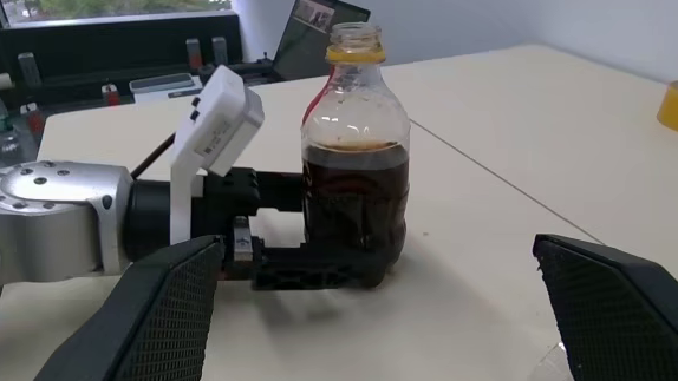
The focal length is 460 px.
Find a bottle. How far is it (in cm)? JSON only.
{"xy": [354, 127], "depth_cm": 25.2}
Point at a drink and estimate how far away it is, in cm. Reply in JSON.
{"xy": [357, 181], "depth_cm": 25.7}
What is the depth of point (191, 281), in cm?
8.4
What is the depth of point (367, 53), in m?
0.24
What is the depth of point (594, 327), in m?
0.08
